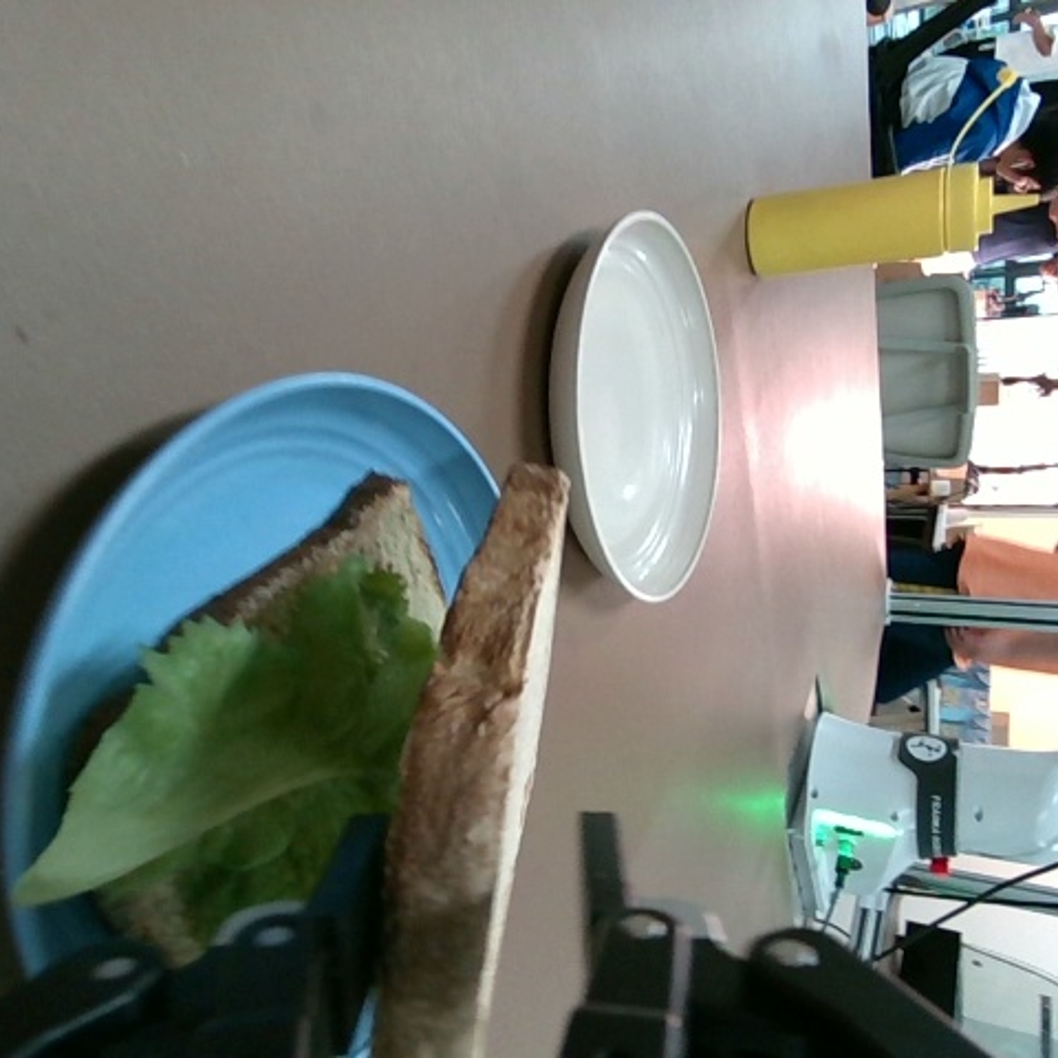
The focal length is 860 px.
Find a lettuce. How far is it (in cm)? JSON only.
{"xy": [256, 739], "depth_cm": 19.8}
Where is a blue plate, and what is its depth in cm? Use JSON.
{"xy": [261, 468], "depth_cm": 23.7}
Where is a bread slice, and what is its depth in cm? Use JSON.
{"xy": [472, 743], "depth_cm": 14.0}
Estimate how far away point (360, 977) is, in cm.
13.4
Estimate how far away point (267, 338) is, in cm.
24.8
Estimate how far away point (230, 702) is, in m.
0.196
